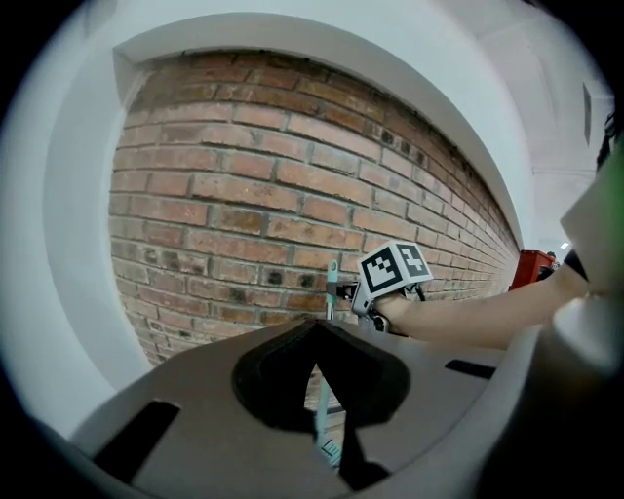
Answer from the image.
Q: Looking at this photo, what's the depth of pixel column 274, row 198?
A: roughly 292 mm
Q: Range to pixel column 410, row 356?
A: roughly 50 mm
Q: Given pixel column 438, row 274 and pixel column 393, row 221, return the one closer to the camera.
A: pixel column 393, row 221
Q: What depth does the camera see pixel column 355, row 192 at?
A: roughly 328 mm
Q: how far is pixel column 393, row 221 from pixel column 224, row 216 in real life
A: roughly 414 mm
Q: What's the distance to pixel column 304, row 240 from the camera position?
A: roughly 326 mm
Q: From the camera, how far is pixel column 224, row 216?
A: roughly 276 mm
